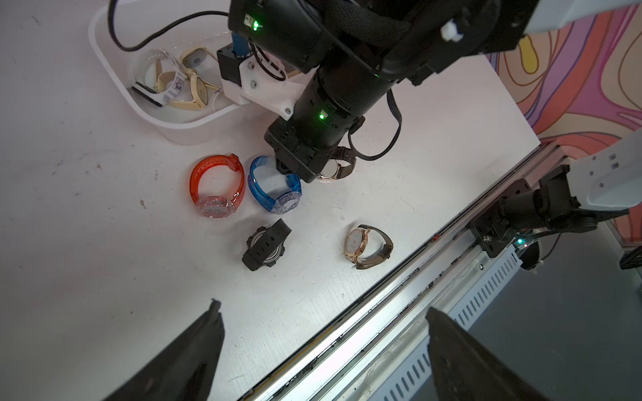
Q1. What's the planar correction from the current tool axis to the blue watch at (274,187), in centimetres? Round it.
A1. 7 cm left / 4 cm down

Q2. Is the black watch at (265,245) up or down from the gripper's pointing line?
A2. down

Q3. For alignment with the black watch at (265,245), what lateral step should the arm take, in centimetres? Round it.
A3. 6 cm left

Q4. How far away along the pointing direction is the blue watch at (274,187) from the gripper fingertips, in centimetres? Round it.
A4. 23 cm

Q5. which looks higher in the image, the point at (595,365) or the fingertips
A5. the fingertips

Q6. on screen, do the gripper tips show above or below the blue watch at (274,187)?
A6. below

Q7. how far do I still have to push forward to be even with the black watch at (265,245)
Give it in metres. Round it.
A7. 0.13 m

